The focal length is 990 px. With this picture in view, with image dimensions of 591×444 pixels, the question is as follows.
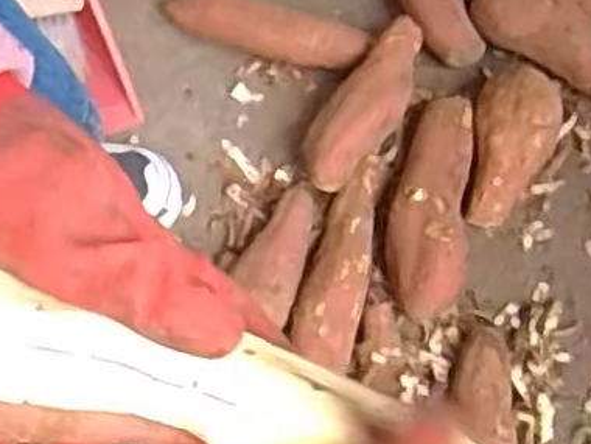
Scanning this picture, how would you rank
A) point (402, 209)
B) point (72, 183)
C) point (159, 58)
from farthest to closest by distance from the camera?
1. point (159, 58)
2. point (402, 209)
3. point (72, 183)

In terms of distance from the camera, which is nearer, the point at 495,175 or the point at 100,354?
the point at 100,354

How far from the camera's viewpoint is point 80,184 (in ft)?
0.92

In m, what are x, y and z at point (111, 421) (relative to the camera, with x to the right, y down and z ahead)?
(-0.055, 0.059, 0.293)

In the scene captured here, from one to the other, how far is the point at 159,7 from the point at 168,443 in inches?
24.69

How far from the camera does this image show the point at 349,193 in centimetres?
80.3

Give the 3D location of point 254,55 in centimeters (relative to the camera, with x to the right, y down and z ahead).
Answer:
(-3.6, -14.7, 86.7)

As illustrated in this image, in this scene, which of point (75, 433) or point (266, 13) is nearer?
point (75, 433)

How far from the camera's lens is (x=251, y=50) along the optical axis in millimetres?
861

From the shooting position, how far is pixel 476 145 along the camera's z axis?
0.83 metres

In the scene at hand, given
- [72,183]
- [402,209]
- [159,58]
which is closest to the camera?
[72,183]

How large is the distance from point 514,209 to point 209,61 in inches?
11.65

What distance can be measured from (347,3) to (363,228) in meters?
0.23

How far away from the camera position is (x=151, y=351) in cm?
28.9

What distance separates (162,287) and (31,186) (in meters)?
0.05

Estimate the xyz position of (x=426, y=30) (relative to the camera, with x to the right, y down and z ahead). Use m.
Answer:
(0.114, -0.166, 0.859)

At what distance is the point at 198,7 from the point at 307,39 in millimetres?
100

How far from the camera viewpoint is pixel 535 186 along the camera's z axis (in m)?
0.86

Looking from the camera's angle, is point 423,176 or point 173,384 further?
point 423,176

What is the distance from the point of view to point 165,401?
11.46 inches

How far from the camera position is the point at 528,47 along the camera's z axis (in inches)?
33.67

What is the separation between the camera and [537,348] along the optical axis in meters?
0.80

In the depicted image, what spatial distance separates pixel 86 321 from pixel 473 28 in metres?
0.64
